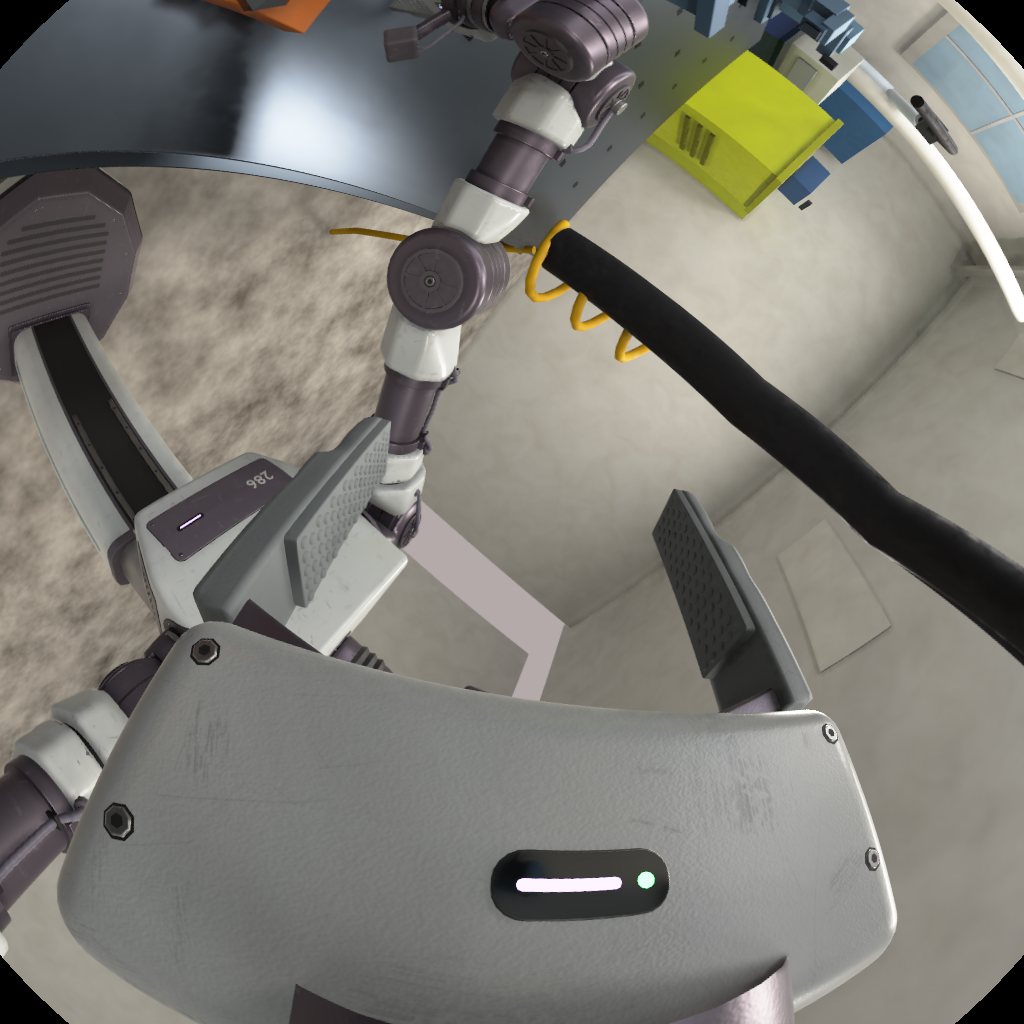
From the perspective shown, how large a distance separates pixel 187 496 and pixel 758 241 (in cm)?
472.7

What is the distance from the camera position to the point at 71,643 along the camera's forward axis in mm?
1245

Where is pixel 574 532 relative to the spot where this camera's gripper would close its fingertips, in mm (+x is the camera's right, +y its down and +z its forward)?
(792, 274, 5027)

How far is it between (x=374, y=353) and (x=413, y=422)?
103.75 inches

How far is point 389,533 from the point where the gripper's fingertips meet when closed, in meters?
0.407

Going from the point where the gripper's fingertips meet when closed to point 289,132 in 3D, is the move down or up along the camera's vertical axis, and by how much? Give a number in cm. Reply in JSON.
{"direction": "up", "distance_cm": 38.1}

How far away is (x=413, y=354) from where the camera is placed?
1.188 feet

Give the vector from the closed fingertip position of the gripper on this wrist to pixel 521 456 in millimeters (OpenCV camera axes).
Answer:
(108, -661, 4769)

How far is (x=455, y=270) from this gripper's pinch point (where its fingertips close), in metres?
0.249

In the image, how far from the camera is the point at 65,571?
1049 mm

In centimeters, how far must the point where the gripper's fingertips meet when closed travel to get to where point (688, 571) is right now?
6.3

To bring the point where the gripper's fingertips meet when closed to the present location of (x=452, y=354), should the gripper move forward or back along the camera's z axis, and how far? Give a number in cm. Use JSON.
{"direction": "forward", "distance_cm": 25.2}

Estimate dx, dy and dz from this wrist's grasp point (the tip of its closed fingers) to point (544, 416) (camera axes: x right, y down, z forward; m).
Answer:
(0.367, -1.086, 4.449)

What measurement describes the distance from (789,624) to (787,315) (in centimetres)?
306.4

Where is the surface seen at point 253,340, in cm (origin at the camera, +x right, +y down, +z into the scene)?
(-117.7, -78.1, 148.6)

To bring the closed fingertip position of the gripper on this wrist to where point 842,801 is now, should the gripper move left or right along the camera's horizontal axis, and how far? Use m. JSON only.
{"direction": "right", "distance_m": 0.043}

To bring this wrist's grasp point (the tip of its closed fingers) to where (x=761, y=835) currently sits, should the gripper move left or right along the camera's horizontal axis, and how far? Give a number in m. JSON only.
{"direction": "right", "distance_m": 0.024}

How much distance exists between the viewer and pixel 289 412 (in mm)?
2265

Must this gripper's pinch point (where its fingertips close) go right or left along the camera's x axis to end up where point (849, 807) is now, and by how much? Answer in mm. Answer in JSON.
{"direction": "right", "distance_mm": 44}

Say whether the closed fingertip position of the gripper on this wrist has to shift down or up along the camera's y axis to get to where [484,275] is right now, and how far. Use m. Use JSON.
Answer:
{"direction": "up", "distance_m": 0.185}
